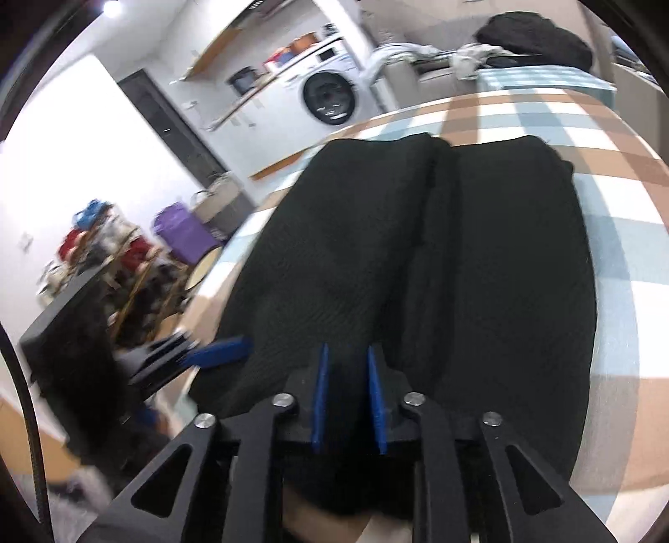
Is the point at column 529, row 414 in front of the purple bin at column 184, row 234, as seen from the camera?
yes
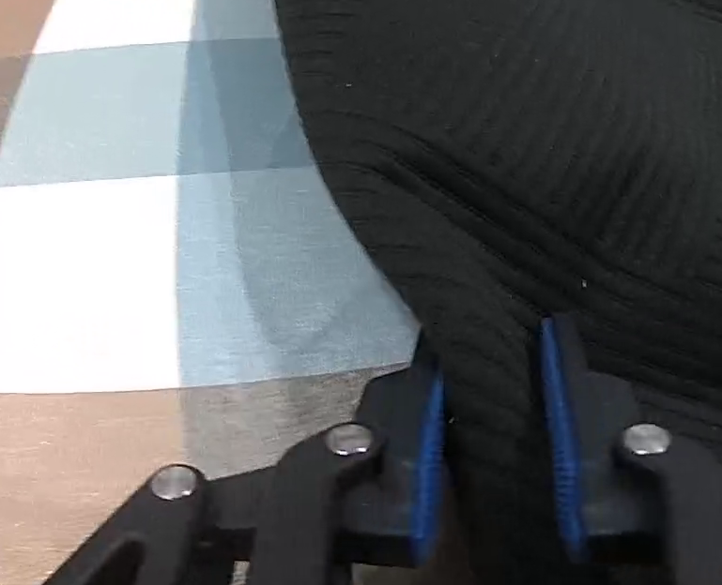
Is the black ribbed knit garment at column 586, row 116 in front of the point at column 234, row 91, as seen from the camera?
yes
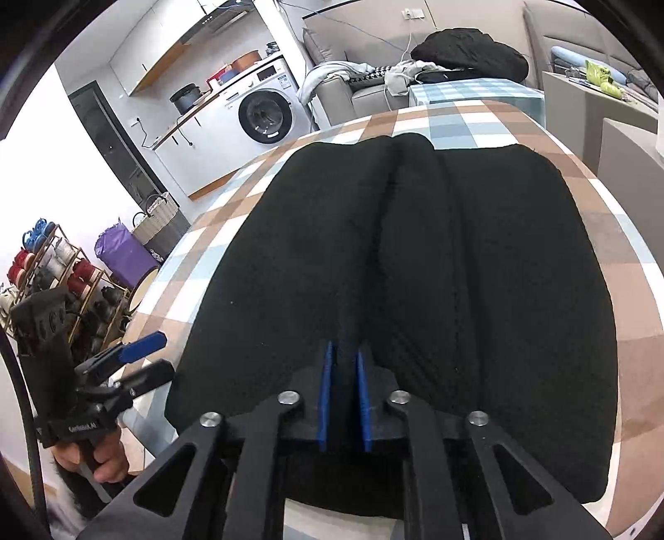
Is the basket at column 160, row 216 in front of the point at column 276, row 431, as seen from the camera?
no
